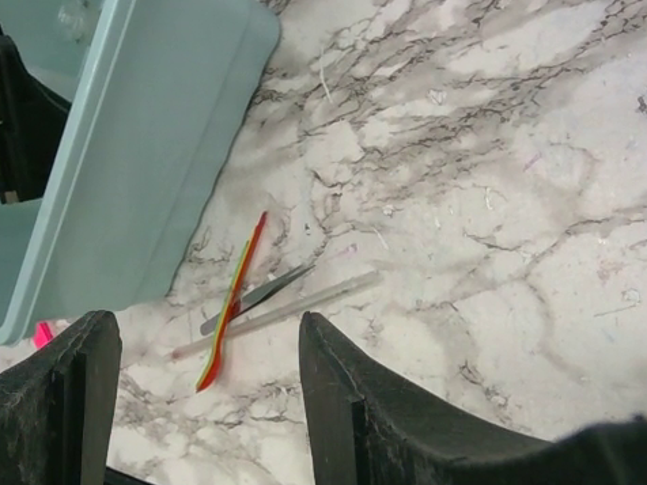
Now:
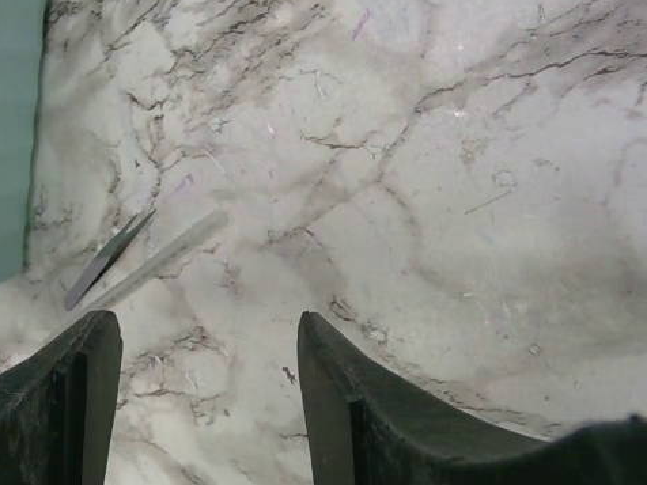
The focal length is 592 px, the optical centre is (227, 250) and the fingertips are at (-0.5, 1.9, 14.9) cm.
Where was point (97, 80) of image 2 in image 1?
[285, 155]
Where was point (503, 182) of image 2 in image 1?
[630, 298]
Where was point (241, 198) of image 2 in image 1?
[398, 271]
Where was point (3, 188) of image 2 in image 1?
[179, 224]
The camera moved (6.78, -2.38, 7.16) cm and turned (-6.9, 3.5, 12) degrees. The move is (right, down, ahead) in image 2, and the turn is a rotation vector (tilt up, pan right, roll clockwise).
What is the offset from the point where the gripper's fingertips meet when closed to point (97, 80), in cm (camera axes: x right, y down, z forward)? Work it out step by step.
Match in image 1: (285, 155)
Lens distortion: small
Without the rotation = (285, 155) rotated by (6.9, -3.5, -12) degrees = (221, 74)
Disparity in x = 221 - 97 = 124 px
Pixels from centre = 221 - 227 = -6 px
Depth = (focal length × move right - pixels from centre × move ahead) / disparity = (592 × 6.78 - (-6) × 7.16) / 124 = (4013.76 - (-42.96)) / 124 = 4056.72 / 124 = 32.7 cm
Right of the camera = (x - centre x) × depth / focal length = (97 - 227) × 32.7 / 592 = -7.2 cm
Down from the camera = (y - centre y) × depth / focal length = (80 - 250) × 32.7 / 592 = -9.4 cm
From the fingertips = (right, down, depth) - fingertips = (-7.2, -9.4, 32.7) - (-0.5, 1.9, 14.9) = (-6.7, -11.3, 17.8) cm
Would the fingertips close on that exact spot? no
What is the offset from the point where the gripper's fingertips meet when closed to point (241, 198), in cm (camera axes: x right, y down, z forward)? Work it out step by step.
Match in image 1: (398, 271)
Lens distortion: small
Without the rotation = (398, 271) rotated by (6.9, -3.5, -12) degrees = (354, 168)
Disparity in x = 354 - 241 = 113 px
Pixels from centre = 354 - 227 = 127 px
Depth = (focal length × move right - pixels from centre × move ahead) / disparity = (592 × 6.78 - 127 × 7.16) / 113 = (4013.76 - 909.32) / 113 = 3104.44 / 113 = 27.5 cm
Right of the camera = (x - centre x) × depth / focal length = (241 - 227) × 27.5 / 592 = 0.7 cm
Down from the camera = (y - centre y) × depth / focal length = (198 - 250) × 27.5 / 592 = -2.4 cm
From the fingertips = (right, down, depth) - fingertips = (0.7, -2.4, 27.5) - (-0.5, 1.9, 14.9) = (1.2, -4.3, 12.6) cm
Would the fingertips close on that exact spot? no
